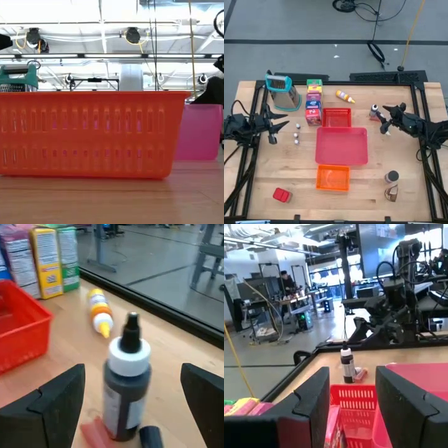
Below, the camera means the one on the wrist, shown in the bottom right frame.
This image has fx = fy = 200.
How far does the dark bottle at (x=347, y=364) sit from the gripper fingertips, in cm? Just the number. 44
